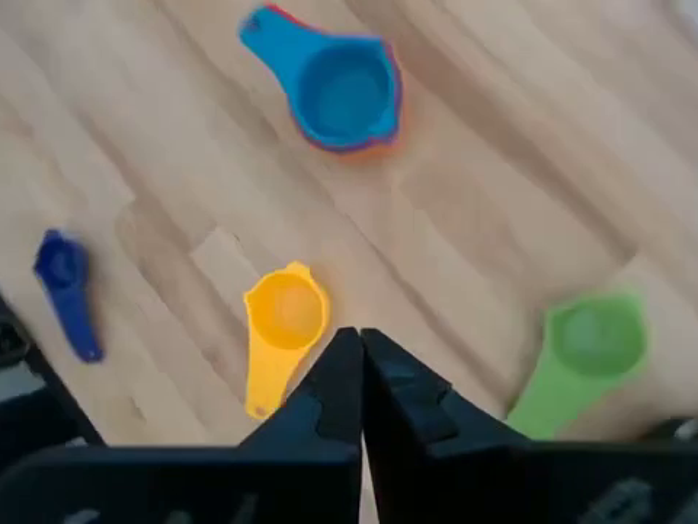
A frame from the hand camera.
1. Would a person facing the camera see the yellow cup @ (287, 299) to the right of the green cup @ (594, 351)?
yes
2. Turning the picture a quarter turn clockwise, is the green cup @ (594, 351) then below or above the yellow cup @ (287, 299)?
below
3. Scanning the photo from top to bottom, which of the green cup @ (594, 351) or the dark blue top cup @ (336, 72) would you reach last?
the green cup
